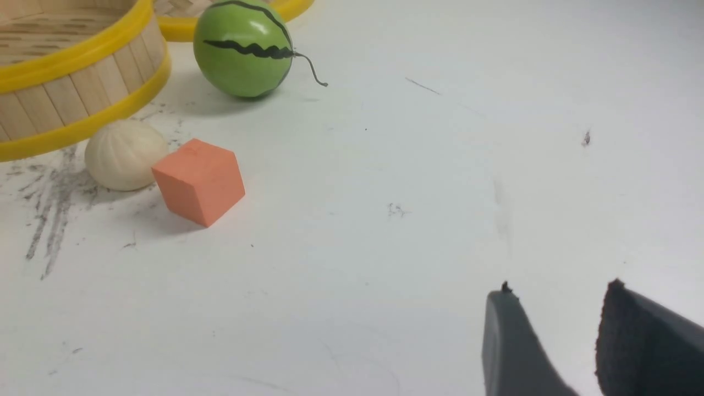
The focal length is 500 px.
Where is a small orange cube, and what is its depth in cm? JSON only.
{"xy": [196, 172], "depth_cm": 29.4}
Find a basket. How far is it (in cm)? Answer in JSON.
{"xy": [86, 62], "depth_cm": 36.0}
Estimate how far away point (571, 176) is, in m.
0.33
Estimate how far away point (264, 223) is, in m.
0.31
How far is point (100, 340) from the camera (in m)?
0.25
